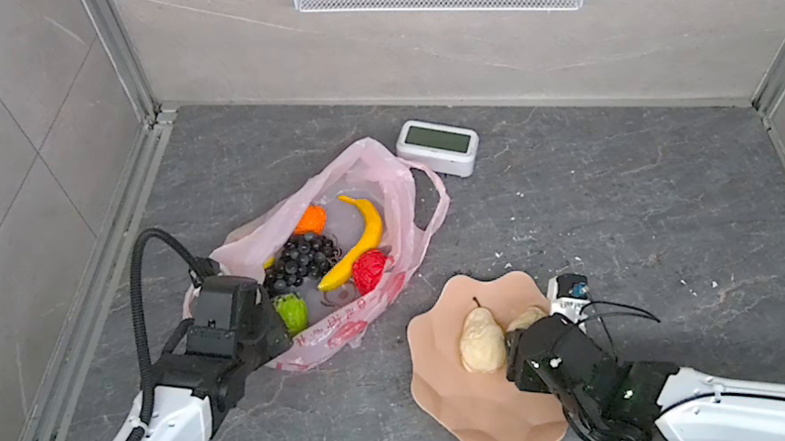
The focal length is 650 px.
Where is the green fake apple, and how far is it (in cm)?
(294, 311), 89.5 cm
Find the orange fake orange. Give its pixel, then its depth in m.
(313, 221), 1.006 m
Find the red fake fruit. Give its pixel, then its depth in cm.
(366, 267), 93.3 cm
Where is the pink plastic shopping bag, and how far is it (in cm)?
(408, 203), 94.9 cm
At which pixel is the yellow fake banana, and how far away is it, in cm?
(366, 244), 100.0 cm
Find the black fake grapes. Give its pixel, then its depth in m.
(302, 258), 0.960 m
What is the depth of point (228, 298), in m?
0.662
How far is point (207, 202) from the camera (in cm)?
109.2
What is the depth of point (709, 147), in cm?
117.6
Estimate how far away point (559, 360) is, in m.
0.660
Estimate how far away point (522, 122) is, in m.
1.207
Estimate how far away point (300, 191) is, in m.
0.935
